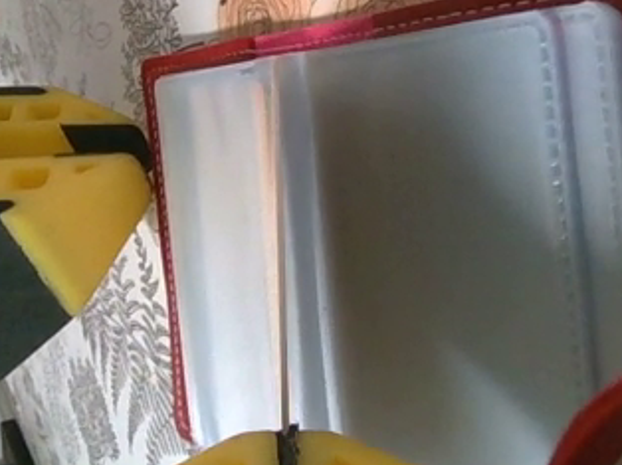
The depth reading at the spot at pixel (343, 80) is 13 centimetres.
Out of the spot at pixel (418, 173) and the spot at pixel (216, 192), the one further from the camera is the spot at pixel (216, 192).
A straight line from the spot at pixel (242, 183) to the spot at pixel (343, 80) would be 4 centimetres long.
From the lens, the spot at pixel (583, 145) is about 9 centimetres away.
